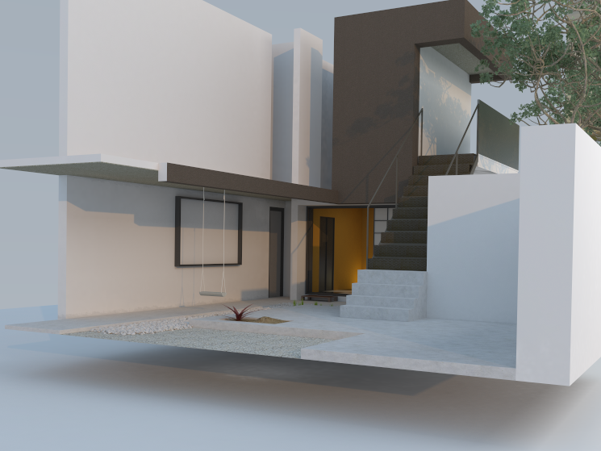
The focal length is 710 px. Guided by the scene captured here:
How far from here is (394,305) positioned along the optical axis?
10.9 m

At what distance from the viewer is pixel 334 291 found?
16.2m

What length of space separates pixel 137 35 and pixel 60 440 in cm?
771

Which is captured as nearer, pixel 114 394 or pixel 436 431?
pixel 436 431

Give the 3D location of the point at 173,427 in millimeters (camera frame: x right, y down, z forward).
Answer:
(-1286, 2050, 7231)

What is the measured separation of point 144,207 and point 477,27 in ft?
21.6

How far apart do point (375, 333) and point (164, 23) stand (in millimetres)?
7176

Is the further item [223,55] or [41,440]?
[223,55]

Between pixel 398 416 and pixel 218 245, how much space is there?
23.9 ft

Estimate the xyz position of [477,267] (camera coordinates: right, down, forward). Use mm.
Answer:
(2719, 640, 10760)

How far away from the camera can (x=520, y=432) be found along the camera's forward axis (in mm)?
7050

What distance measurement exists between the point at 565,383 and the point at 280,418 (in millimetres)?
3018

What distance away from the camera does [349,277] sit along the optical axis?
17411 mm

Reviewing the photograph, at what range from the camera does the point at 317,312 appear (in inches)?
465

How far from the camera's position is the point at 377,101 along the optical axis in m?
14.1

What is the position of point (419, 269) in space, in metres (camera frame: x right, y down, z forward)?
(1.92, 0.71, 11.44)

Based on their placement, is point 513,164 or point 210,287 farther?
point 513,164

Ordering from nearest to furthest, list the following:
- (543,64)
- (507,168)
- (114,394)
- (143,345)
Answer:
(114,394) < (543,64) < (143,345) < (507,168)

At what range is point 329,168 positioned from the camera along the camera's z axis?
18239mm

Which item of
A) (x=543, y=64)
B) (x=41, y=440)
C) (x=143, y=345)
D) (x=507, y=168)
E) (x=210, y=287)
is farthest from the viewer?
(x=507, y=168)

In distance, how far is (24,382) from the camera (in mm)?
9580

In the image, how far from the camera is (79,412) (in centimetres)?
785

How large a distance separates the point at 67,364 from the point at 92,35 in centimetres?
513
